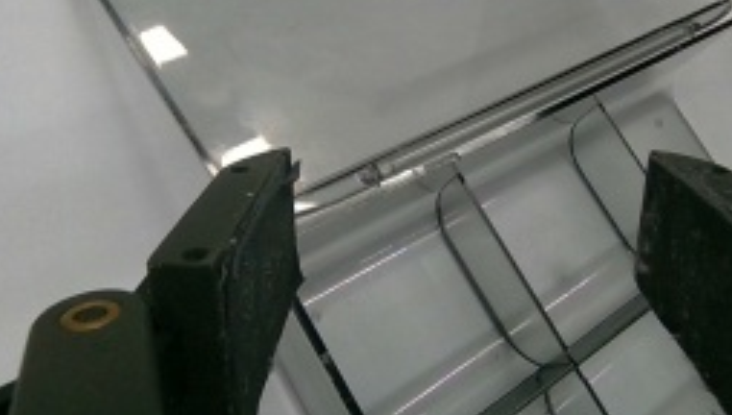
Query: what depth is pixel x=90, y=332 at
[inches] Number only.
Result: 2.7
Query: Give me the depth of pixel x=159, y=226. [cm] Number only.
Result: 16.9
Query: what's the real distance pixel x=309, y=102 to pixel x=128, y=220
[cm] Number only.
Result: 6.3
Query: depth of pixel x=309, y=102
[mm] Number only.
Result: 193
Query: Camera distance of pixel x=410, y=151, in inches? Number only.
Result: 5.7
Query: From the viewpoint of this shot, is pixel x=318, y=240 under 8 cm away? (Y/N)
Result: N.
